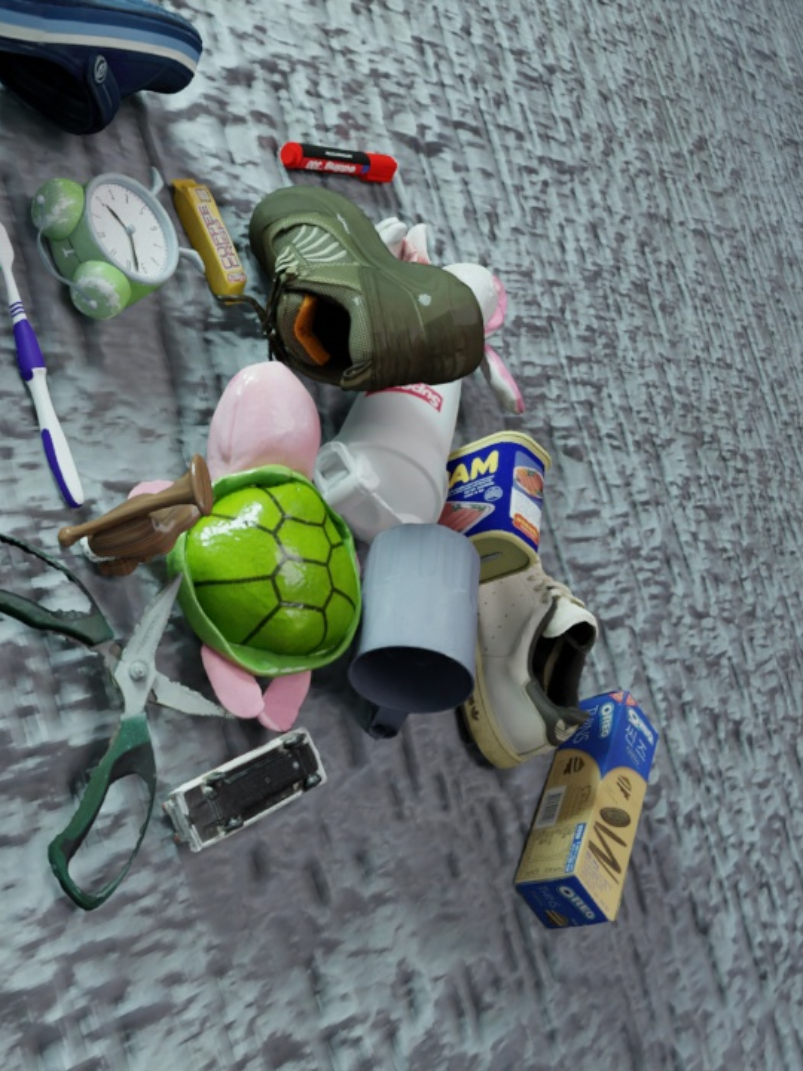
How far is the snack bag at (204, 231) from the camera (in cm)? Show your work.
Endpoints: (182, 178), (237, 298)
Physical size ≈ 9.5 cm
Apparent size = sqrt((237 - 182)^2 + (298 - 178)^2) = 132 px
Focal length ≈ 1360 px
Distance = focal length * physical size / apparent size = 1360 * 9.5 / 132 = 97.9 cm
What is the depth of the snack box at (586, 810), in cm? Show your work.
Endpoints: (615, 691), (558, 927)
Physical size ≈ 19.3 cm
Apparent size = sqrt((615 - 558)^2 + (927 - 691)^2) = 243 px
Distance = focal length * physical size / apparent size = 1360 * 19.3 / 243 = 108.0 cm
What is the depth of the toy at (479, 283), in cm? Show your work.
Endpoints: (383, 219), (523, 410)
Physical size ≈ 19.8 cm
Apparent size = sqrt((523 - 383)^2 + (410 - 219)^2) = 237 px
Distance = focal length * physical size / apparent size = 1360 * 19.8 / 237 = 113.6 cm
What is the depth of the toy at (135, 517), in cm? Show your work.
Endpoints: (62, 547), (208, 467)
Physical size ≈ 9.8 cm
Apparent size = sqrt((208 - 62)^2 + (547 - 467)^2) = 166 px
Distance = focal length * physical size / apparent size = 1360 * 9.8 / 166 = 80.3 cm
